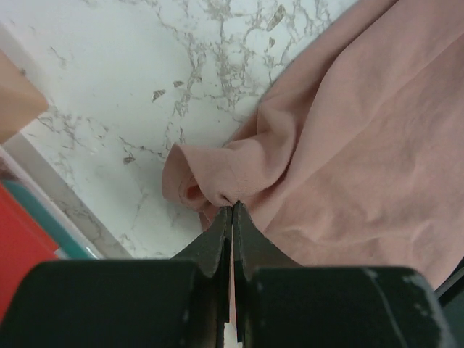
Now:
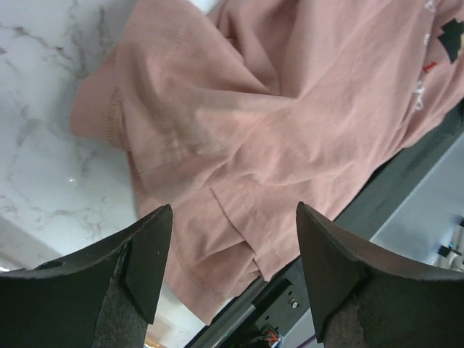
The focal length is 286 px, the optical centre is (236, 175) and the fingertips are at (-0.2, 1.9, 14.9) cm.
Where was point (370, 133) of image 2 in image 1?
[456, 190]
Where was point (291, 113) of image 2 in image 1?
[333, 177]
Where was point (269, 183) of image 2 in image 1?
[324, 241]
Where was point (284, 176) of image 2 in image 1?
[340, 235]
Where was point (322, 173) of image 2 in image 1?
[386, 232]
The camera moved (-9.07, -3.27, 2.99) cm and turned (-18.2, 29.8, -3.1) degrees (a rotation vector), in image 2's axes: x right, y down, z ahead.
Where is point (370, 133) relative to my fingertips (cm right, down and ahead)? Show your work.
Same point in image 1: (456, 190)
Lens distortion: small
Without the rotation = (456, 190) rotated by (18.2, -29.8, 3.1) degrees = (278, 108)
Disparity in x = 278 - 370 = -92 px
Pixels from centre = 278 - 236 = 42 px
Depth = (focal length * move right - pixels from centre * move ahead) / disparity = (286 * (-9.07) - 42 * 2.99) / (-92) = (-2594.02 - 125.58) / (-92) = -2719.6 / (-92) = 29.6 cm
Right of the camera: about 14.1 cm
Down from the camera: about -4.3 cm
Offset = (right, down, depth) - fingertips = (14.1, -4.3, 29.6) - (-0.2, 1.9, 14.9) = (14.3, -6.2, 14.7) cm
If I closed now, would that point be between the fingertips? no
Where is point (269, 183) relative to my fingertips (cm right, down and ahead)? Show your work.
Same point in image 1: (324, 241)
Lens distortion: small
Without the rotation = (324, 241) rotated by (18.2, -29.8, 3.1) degrees = (169, 147)
Disparity in x = 169 - 269 = -100 px
Pixels from centre = 169 - 236 = -67 px
Depth = (focal length * move right - pixels from centre * move ahead) / disparity = (286 * (-9.07) - (-67) * 2.99) / (-100) = (-2594.02 - (-200.33)) / (-100) = -2393.69 / (-100) = 23.9 cm
Right of the camera = (x - centre x) * depth / focal length = (269 - 236) * 23.9 / 286 = 2.8 cm
Down from the camera = (y - centre y) * depth / focal length = (183 - 175) * 23.9 / 286 = 0.7 cm
Offset = (right, down, depth) - fingertips = (2.8, 0.7, 23.9) - (-0.2, 1.9, 14.9) = (3.0, -1.2, 9.0) cm
If I closed now, would that point be between the fingertips? no
